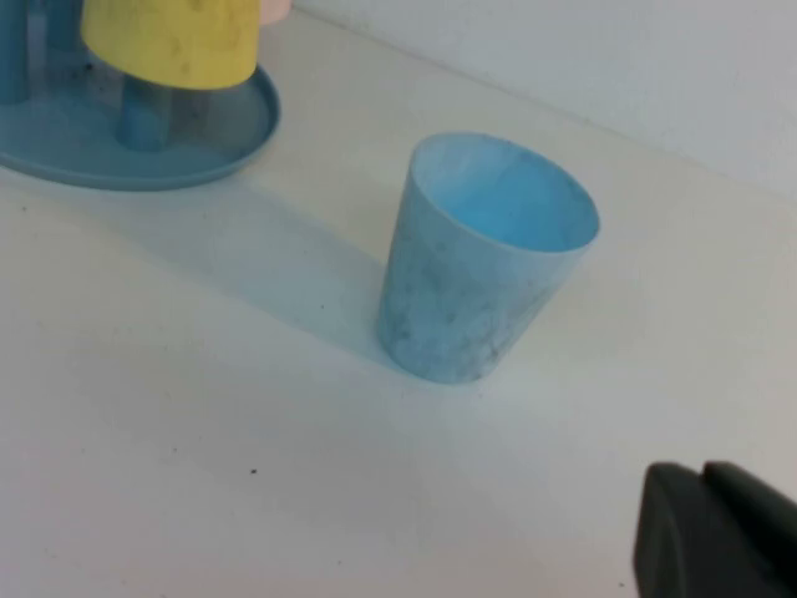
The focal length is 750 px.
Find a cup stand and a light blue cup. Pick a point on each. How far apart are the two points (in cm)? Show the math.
Cup stand: at (137, 150), depth: about 38.3 cm
Light blue cup: at (480, 256), depth: about 27.5 cm
Difference in the image plane: about 17.2 cm
Depth difference = 38.3 - 27.5 = 10.8 cm
Total distance = sqrt(difference in the image plane^2 + depth difference^2) = sqrt(17.2^2 + 10.8^2) = 20.3 cm
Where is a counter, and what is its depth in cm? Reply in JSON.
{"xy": [187, 411], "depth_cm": 28.2}
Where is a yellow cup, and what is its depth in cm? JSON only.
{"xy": [173, 45], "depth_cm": 31.4}
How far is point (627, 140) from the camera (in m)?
0.57
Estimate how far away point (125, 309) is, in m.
0.31
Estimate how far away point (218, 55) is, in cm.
32.7
